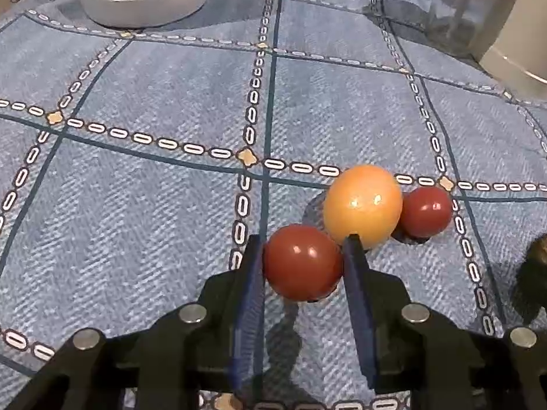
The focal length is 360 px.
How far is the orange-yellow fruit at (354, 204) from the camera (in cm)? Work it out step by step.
Real span ~ 3.8 cm
Edges: (324, 199), (401, 213)
Span in pixels = sqrt((401 - 324)**2 + (213 - 199)**2) = 78 px
Distance from the camera = focal length * real span / span in pixels = 360 * 3.8 / 78 = 17.5 cm
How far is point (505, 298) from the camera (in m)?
0.166
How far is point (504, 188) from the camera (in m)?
0.227
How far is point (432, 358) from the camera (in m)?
0.063
